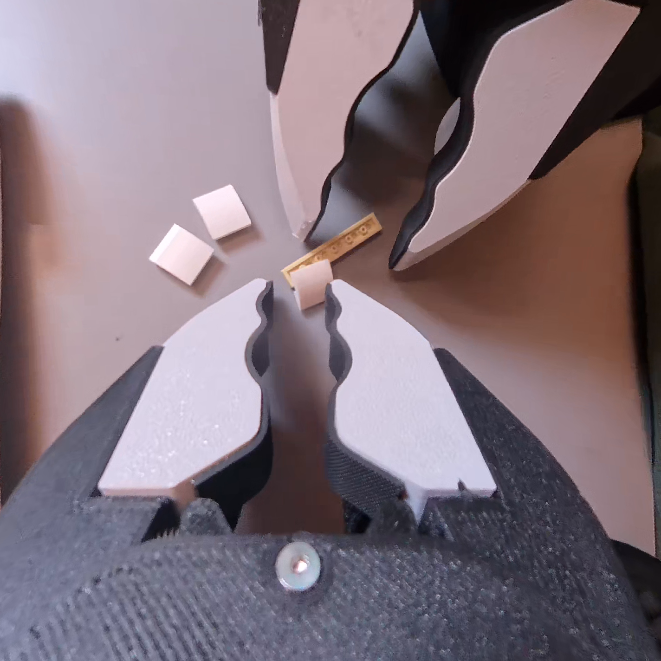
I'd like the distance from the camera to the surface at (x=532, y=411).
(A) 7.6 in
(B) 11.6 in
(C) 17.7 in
A
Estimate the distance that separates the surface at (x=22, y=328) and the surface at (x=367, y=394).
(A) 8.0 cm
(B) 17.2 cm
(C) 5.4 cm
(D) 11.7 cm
D
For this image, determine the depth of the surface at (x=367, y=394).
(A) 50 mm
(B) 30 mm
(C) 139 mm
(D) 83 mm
D
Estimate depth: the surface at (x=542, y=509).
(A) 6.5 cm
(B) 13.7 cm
A
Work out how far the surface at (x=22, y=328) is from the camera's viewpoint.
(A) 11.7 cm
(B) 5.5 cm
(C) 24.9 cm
A
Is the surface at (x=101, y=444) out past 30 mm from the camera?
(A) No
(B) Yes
B
